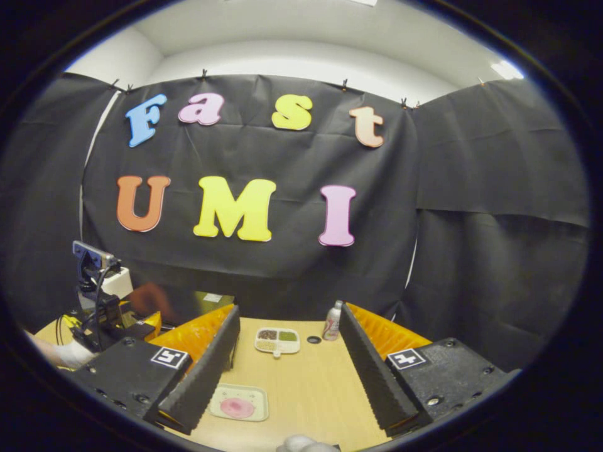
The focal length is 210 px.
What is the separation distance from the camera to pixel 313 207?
0.857 meters

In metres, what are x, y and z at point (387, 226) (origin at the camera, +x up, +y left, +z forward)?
(0.000, -0.408, 0.898)

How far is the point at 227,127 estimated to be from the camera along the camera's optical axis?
2.678ft

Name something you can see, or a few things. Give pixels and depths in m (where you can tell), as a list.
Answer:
- bottle (331, 319): 0.643 m
- divided dish (277, 340): 0.599 m
- food tray (239, 402)
- oven (199, 304): 0.483 m

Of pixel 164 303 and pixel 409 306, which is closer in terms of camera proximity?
pixel 164 303

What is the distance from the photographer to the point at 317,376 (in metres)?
0.433

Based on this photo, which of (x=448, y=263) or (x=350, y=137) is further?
(x=350, y=137)

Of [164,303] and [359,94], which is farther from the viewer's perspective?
[359,94]

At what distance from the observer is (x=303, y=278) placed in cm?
83.7

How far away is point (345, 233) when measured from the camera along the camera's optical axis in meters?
0.861

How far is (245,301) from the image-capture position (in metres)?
0.800

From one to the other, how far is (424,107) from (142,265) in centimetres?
182.2

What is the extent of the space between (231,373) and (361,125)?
1353mm

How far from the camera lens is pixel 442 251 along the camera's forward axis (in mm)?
706

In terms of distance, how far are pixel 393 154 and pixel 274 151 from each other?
62.2 centimetres

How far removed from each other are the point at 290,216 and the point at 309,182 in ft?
0.637

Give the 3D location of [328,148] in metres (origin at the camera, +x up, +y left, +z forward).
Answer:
(0.421, -0.132, 0.897)

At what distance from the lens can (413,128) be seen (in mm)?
981
